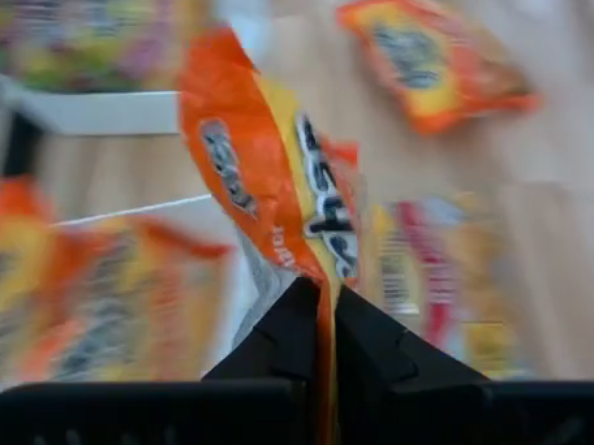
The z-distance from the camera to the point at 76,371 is 17.6 cm.
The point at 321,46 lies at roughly 37.5 cm from the camera.
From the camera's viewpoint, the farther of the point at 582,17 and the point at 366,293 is the point at 582,17.
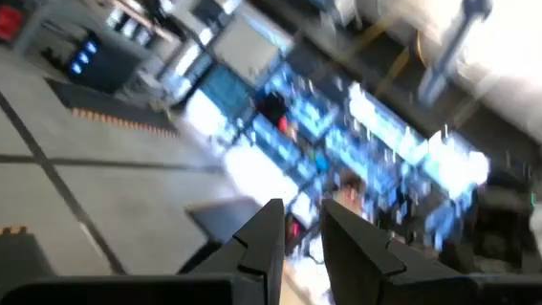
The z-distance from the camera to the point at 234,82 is 407.5 cm.
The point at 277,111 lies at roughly 398.7 cm from the camera.
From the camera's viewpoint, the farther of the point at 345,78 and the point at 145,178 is the point at 345,78.
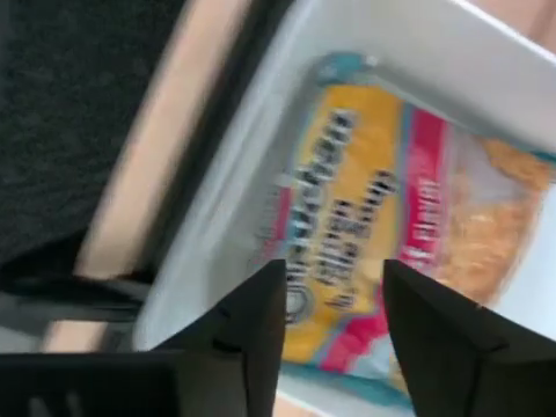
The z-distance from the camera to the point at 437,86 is 16.8 cm.
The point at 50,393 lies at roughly 3.7 cm from the camera.
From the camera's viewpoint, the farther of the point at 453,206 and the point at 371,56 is the point at 371,56.
